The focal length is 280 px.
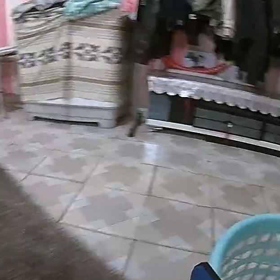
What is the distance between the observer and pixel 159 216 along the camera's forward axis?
3.602 ft

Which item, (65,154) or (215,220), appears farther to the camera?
(65,154)

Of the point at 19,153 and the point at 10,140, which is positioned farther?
the point at 10,140

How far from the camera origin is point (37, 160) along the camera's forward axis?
4.709 feet

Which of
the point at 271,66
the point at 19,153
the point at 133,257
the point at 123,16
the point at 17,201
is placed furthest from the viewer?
the point at 271,66

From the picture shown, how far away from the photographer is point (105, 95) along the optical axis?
6.147 feet

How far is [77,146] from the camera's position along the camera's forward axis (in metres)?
1.646

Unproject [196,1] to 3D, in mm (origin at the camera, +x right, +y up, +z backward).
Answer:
(388, 859, -1554)

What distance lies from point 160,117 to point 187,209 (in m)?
0.911

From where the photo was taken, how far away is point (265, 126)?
6.036 feet

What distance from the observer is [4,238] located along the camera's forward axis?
0.745ft

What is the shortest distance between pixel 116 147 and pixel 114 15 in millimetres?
848

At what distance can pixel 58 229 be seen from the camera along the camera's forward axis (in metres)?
0.261

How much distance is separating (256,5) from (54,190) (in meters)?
1.570

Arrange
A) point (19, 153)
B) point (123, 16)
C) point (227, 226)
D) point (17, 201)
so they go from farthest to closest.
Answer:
1. point (123, 16)
2. point (19, 153)
3. point (227, 226)
4. point (17, 201)

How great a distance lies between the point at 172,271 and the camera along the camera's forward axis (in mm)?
832

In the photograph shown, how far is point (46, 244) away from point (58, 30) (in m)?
1.767

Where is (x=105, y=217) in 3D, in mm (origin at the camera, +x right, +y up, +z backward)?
(-130, -303, -1054)

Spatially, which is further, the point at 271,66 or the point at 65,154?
the point at 271,66

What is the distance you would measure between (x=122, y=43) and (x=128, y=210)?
3.769 ft

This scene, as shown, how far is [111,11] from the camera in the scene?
165.1 centimetres

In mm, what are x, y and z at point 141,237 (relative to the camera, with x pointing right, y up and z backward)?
(12, -348, -970)

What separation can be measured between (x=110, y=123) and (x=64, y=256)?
175.2cm
